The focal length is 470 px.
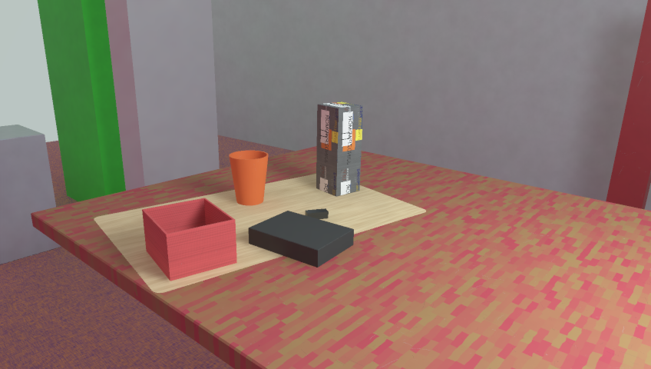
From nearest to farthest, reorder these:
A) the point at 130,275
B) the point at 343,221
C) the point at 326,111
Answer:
the point at 130,275 → the point at 343,221 → the point at 326,111

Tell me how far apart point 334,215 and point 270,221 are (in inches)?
6.18

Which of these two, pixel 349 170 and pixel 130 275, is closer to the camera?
pixel 130 275

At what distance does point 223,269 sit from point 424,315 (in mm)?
296

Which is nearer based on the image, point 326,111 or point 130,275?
point 130,275

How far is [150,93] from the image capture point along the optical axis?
224.6 centimetres

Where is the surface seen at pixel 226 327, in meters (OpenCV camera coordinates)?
(-0.117, 0.169, 0.564)

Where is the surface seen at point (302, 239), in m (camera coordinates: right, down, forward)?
(-0.036, 0.085, 0.737)

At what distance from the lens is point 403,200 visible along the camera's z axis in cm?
101.3

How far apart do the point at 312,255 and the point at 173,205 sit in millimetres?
240

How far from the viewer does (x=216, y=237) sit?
689 millimetres

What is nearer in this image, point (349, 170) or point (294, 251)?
point (294, 251)

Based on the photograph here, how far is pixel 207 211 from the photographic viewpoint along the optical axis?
2.565ft

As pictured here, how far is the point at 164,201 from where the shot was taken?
38.54 inches

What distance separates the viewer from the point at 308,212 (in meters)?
0.892

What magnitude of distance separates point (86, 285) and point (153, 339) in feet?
1.842

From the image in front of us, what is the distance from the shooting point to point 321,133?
1.027 m

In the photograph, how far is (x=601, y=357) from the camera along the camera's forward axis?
0.524 metres

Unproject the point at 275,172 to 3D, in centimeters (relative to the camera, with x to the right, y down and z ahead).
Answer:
(-12.5, -3.0, 119.6)

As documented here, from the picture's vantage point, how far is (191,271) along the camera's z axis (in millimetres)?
680

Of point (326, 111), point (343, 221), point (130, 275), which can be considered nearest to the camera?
point (130, 275)

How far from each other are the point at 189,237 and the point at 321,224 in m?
0.226

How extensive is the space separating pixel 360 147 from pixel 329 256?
363mm
